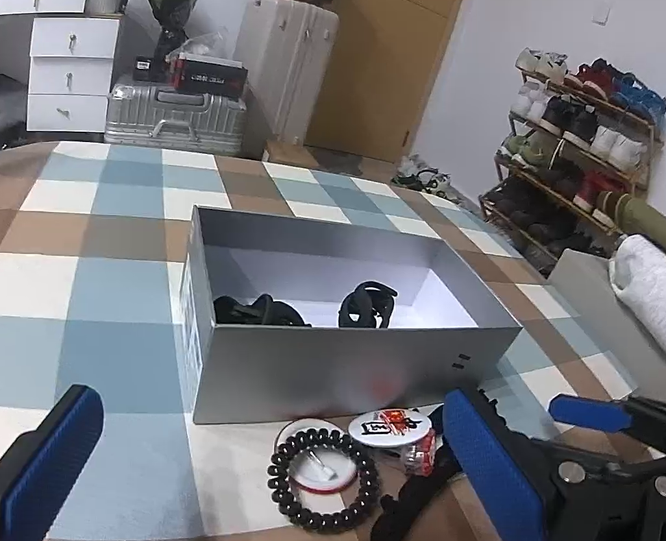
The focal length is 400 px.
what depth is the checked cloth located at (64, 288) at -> Approx. 8.0 inches
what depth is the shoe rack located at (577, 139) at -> Approx. 47.9 inches
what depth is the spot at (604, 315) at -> Approx. 16.5 inches
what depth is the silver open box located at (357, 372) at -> Approx. 7.2 inches
